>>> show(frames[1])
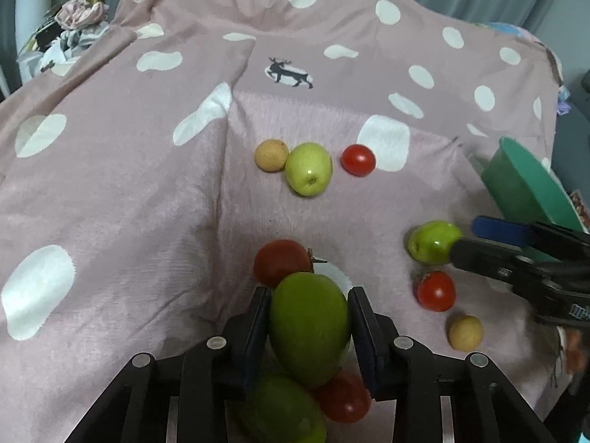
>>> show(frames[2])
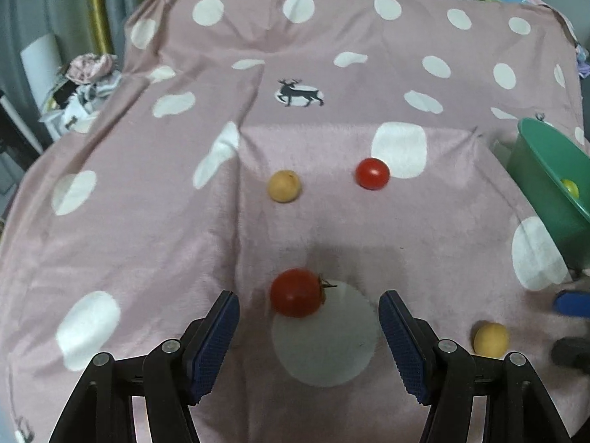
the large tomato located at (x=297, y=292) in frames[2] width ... 3 cm
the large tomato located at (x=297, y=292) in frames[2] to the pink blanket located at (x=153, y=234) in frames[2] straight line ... 13 cm
